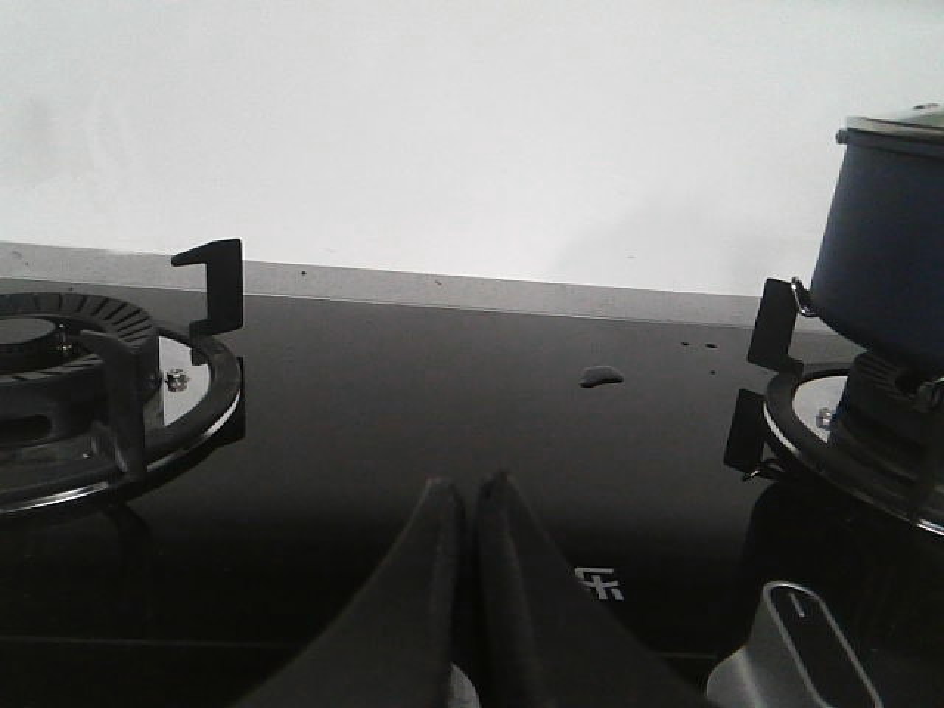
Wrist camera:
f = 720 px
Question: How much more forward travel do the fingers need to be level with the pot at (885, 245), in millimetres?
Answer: 184 mm or so.

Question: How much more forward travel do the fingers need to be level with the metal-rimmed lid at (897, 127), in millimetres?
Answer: 192 mm or so.

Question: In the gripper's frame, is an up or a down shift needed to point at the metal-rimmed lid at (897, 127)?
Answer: You'd move up.

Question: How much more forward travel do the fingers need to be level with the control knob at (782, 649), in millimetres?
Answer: 39 mm or so.

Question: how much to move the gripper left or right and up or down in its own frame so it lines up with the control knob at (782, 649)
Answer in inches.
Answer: It's 2.9 in right and 2.5 in down.

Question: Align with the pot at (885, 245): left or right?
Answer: Right, I think.

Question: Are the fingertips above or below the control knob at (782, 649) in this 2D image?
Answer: The fingertips appear above the control knob at (782, 649) in the 2D image.

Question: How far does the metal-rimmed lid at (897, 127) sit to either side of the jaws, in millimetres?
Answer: About 167 mm right, I think.

